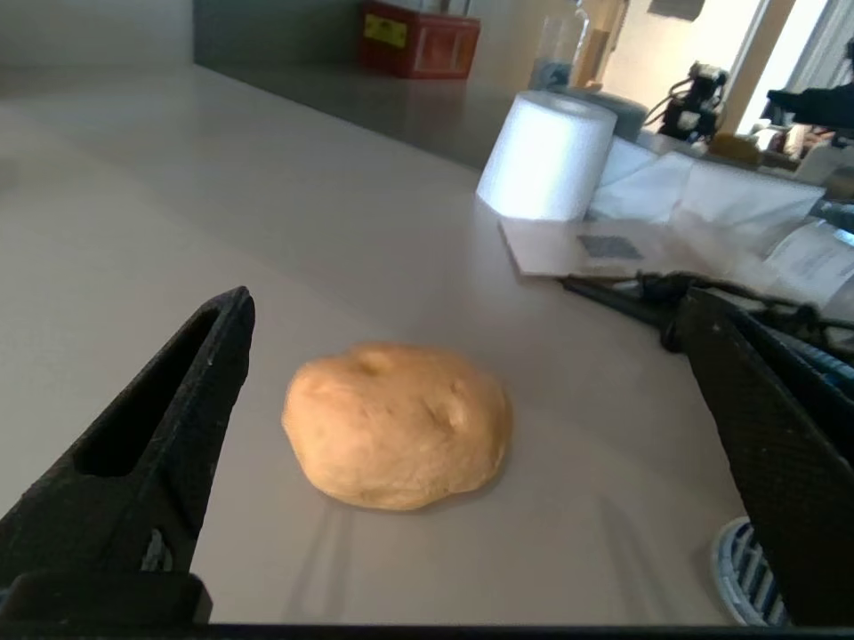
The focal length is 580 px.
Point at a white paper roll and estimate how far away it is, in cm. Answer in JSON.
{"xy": [547, 155], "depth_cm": 47.6}
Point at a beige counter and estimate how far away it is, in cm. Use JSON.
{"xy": [72, 268], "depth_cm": 31.5}
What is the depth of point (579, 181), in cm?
48.5
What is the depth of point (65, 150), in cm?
45.4
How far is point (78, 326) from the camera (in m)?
0.27
